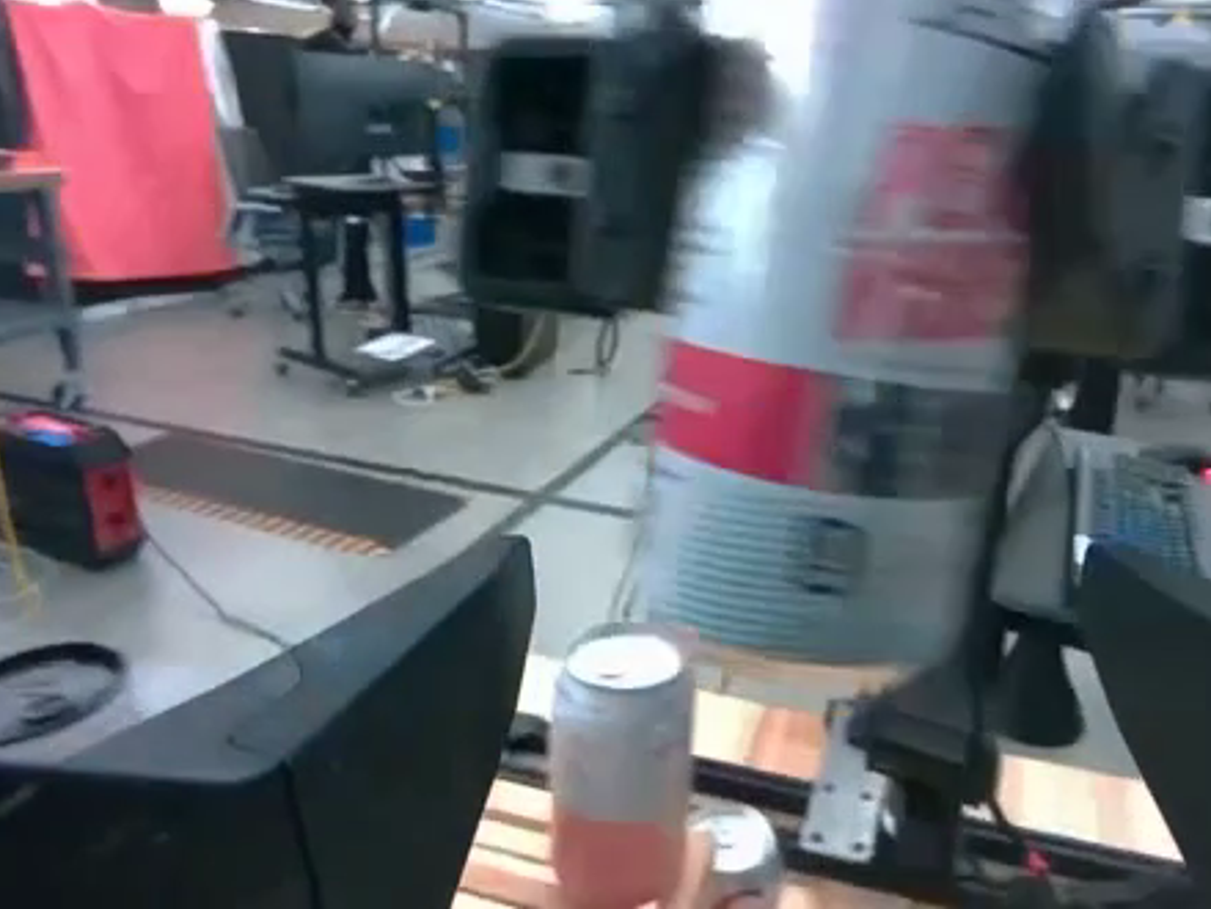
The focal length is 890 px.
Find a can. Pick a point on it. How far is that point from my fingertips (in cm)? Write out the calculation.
Where the fingertips would meet: pixel (811, 577), depth ≈ 11.0 cm
Can: pixel (626, 687), depth ≈ 37.6 cm
Ahead = object depth − fingertip depth = 37.6 − 11.0 = 26.6 cm
Right of the fingertips ≈ -5.3 cm
Down from the fingertips ≈ 9.3 cm
Straight-line distance = √(ahead² + right² + down²) = √(26.6² + (-5.3)² + 9.3²) = 28.7 cm
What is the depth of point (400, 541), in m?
2.871
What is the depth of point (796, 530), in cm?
12.7
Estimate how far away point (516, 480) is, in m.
3.370
